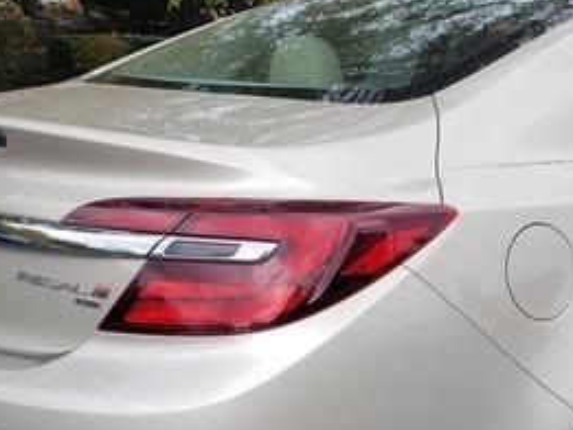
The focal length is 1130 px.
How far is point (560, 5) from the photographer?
105 inches

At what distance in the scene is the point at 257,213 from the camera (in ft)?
6.25

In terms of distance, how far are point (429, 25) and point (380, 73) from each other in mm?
305

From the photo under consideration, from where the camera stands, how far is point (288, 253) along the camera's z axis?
188 cm

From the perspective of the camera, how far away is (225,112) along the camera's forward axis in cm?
235

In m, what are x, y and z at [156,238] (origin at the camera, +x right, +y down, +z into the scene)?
(-0.21, 0.04, 1.93)

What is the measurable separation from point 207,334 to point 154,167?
1.04 ft

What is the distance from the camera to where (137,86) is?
113 inches

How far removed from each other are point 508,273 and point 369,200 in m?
0.30

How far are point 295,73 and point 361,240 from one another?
84 cm

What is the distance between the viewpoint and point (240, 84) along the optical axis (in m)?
2.70

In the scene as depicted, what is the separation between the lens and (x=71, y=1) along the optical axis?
88.3ft

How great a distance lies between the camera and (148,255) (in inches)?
75.9

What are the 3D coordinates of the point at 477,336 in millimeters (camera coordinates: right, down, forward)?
(336, 215, 1966)

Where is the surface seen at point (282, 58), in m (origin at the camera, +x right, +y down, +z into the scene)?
(-0.01, -0.38, 2.80)

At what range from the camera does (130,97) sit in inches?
102
